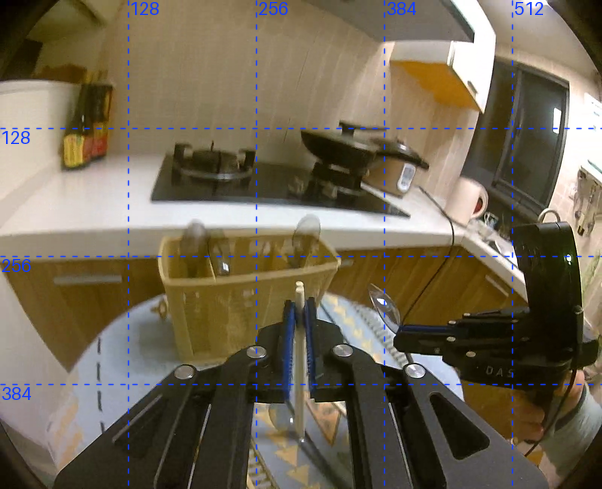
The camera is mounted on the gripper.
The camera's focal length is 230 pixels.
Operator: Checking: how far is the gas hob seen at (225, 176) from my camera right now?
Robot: 49.7cm
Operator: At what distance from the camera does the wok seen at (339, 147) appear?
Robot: 60.6cm
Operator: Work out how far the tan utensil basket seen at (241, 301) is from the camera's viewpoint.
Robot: 20.6cm
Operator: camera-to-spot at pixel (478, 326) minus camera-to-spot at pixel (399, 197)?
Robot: -80.2cm
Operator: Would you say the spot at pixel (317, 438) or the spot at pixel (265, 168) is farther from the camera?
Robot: the spot at pixel (265, 168)
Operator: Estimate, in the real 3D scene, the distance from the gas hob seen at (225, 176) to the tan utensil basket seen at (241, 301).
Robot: 38.0cm
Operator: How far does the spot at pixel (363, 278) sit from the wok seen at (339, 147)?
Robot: 37.6cm
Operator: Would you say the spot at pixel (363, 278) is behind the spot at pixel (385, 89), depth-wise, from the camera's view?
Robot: no
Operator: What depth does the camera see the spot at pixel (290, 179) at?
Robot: 64.0cm
